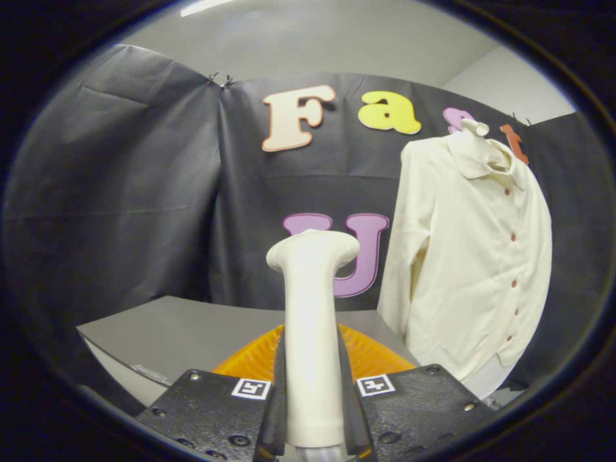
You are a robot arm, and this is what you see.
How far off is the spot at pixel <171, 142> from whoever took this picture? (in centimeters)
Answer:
48.5
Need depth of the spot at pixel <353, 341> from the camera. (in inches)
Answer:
4.5
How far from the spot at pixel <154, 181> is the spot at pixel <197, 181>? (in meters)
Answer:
0.138
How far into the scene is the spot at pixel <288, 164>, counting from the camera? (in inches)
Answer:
26.1
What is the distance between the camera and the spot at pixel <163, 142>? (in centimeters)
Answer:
46.0
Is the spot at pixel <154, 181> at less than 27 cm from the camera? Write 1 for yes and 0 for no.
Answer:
0
